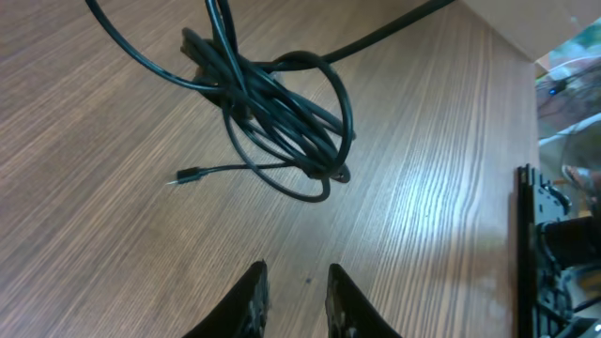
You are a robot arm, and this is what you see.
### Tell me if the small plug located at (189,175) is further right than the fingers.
nope

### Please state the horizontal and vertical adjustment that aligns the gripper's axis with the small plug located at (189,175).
10.8 cm left / 6.2 cm down

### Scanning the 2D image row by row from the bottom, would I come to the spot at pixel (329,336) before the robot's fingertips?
yep

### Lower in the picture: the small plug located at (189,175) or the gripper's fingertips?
the gripper's fingertips

